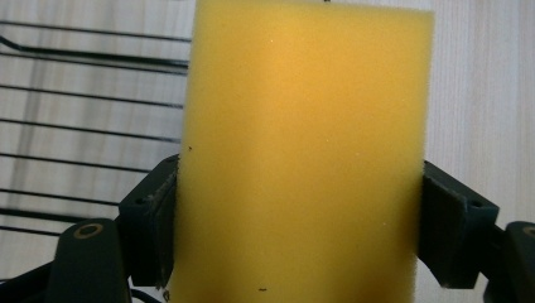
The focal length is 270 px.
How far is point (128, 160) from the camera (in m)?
0.171
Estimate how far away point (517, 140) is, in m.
0.173
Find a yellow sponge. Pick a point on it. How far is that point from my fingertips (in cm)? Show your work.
Where the fingertips would meet: pixel (290, 169), depth ~ 11.4 cm
Yellow sponge: pixel (299, 178), depth ~ 7.1 cm
Ahead = object depth - fingertip depth = 7.1 - 11.4 = -4.3 cm
Right of the fingertips ~ -0.1 cm
Down from the fingertips ~ 0.0 cm
Straight-line distance = sqrt(ahead**2 + right**2 + down**2) = sqrt((-4.3)**2 + (-0.1)**2 + 0.0**2) = 4.3 cm
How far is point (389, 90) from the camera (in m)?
0.072
